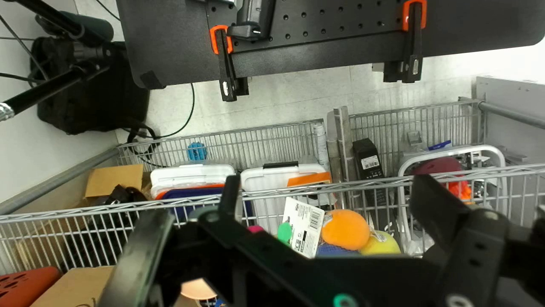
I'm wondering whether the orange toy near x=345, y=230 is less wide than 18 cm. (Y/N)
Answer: Y
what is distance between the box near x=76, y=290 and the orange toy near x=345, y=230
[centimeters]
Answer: 52.7 cm
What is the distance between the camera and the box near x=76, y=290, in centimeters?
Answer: 60.8 cm
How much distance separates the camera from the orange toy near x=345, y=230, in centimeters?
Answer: 52.9 cm
